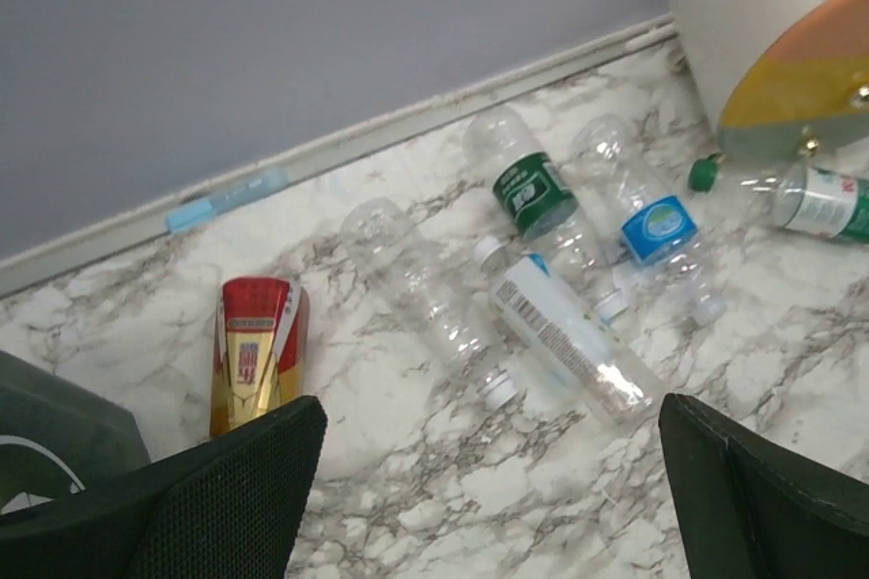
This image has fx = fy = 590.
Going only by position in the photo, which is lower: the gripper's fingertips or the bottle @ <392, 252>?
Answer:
In the photo, the gripper's fingertips appear lower than the bottle @ <392, 252>.
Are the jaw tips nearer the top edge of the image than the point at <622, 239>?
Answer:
No.
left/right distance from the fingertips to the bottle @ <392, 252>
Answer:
The lateral shift required before the jaws line up with the bottle @ <392, 252> is 111 mm to the left.
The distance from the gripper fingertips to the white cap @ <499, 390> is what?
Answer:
From the end effector fingertips to the white cap @ <499, 390> it is 386 mm.
